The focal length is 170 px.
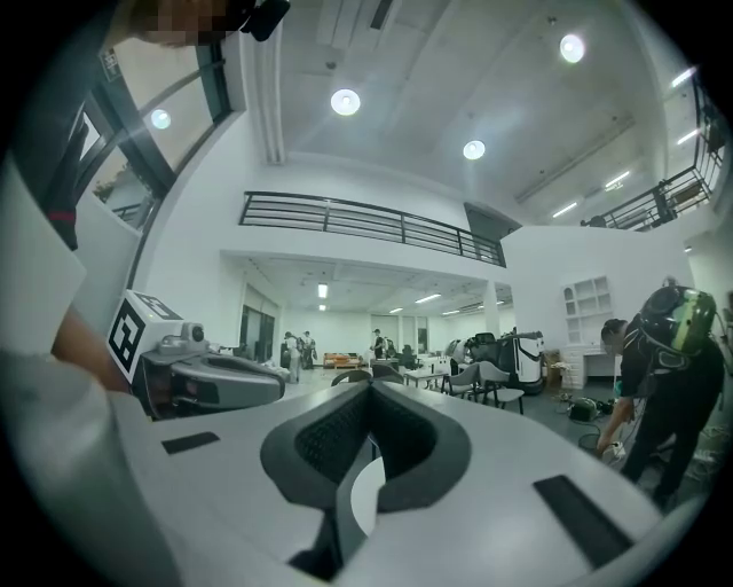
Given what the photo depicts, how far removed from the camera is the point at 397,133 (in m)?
3.58

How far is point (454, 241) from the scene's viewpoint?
4.09 metres

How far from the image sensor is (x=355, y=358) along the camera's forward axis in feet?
22.32

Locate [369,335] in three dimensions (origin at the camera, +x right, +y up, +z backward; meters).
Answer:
(0.005, -1.753, -7.148)

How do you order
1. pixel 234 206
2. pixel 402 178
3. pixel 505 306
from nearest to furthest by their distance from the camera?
pixel 234 206 < pixel 402 178 < pixel 505 306

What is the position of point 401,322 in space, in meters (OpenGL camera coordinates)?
(1.380, -1.244, -7.273)

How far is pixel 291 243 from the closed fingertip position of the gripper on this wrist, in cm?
321.9

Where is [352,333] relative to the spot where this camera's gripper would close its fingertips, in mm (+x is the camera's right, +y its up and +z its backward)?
(-695, -1566, -6876)

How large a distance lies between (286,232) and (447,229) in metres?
3.86

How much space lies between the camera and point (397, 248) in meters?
3.31

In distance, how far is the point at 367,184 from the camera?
4012 mm

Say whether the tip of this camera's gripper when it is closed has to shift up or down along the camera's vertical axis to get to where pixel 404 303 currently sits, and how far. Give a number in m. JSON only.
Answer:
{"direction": "down", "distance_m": 0.302}

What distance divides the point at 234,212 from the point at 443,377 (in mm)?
4758

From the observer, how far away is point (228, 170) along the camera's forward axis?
85.53 inches

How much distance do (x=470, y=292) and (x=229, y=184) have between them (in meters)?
6.98

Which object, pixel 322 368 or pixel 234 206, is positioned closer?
pixel 234 206

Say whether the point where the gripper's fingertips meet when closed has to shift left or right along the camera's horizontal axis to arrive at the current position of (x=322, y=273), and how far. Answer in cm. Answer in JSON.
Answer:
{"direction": "left", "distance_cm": 117.1}

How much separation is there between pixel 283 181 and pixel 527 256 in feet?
21.35

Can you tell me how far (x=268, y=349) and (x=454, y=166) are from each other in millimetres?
9193

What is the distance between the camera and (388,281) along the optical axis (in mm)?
4597

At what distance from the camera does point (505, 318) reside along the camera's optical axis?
21.157ft

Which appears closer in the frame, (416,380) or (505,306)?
(416,380)

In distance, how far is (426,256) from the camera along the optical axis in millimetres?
3461

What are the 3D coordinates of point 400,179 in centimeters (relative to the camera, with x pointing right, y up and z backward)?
(88.7, 327.1, -437.9)

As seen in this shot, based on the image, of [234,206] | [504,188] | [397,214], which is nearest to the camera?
[234,206]

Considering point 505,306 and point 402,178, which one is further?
point 505,306

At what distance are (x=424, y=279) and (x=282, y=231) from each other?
3541 millimetres
